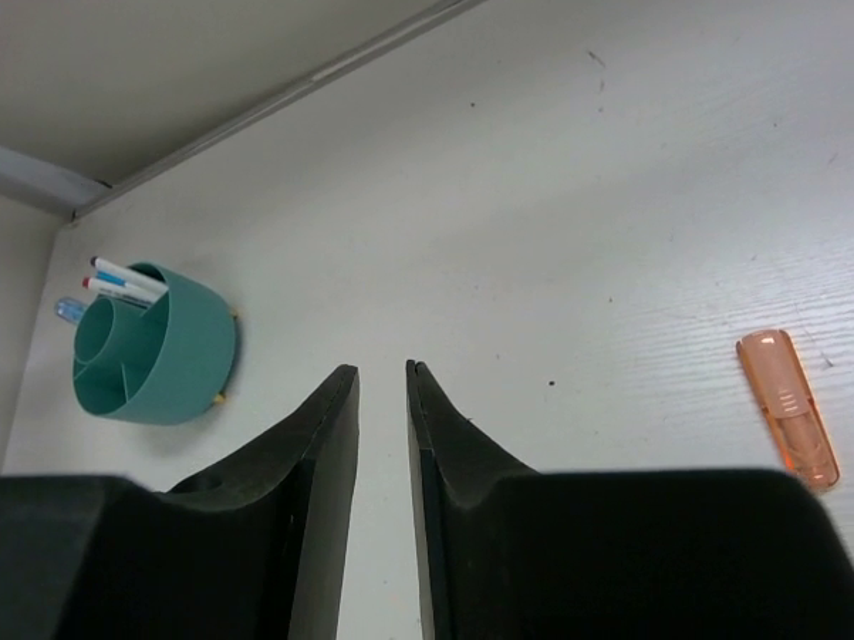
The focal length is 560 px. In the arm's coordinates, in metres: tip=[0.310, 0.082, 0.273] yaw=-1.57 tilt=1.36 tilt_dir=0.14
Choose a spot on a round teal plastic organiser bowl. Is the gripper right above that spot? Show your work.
Round teal plastic organiser bowl: pixel (154, 366)
Where the gripper would land: (619, 482)
Offset right in the image ≈ -0.336 m
Offset up in the image ≈ 0.109 m
Image right, in the arm's axes = (cos(yaw), sin(yaw)) = (cos(-1.57), sin(-1.57)) = (0.001, -1.000)
Image up, in the arm's axes = (-sin(yaw), cos(yaw)) = (1.000, 0.001)
Move = offset right × image right + offset up × image up = -0.336 × (0.001, -1.000) + 0.109 × (1.000, 0.001) = (0.109, 0.336) m
Target = tip + move = (0.310, 0.082) + (0.109, 0.336) = (0.419, 0.418) m
Length of the move = √(0.109² + 0.336²) = 0.353 m
Lined up (within 0.02 m)? 0.353 ≥ 0.02, so no
